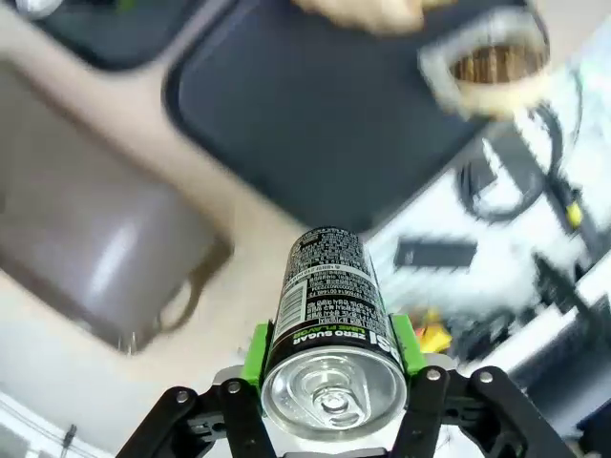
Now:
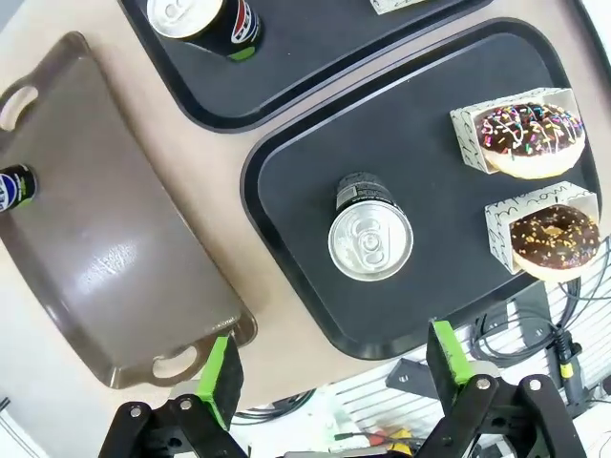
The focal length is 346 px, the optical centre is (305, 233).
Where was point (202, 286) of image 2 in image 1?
[173, 218]
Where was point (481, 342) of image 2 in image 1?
[475, 198]
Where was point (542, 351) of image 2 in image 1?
[542, 195]
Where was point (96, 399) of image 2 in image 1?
[129, 371]
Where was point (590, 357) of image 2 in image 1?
[595, 195]
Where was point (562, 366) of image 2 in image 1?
[569, 209]
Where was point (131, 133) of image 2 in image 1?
[61, 105]
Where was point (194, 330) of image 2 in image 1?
[182, 264]
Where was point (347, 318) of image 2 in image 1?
[319, 201]
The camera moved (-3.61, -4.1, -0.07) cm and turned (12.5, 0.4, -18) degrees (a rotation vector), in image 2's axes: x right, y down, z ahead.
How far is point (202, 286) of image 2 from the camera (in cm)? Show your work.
In image 1: (173, 218)
Lens distortion: too large to triangulate
Estimated depth ~ 36.4 cm
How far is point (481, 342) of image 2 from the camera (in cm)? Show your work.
In image 1: (475, 198)
Lens distortion: too large to triangulate
Estimated depth ~ 53.3 cm
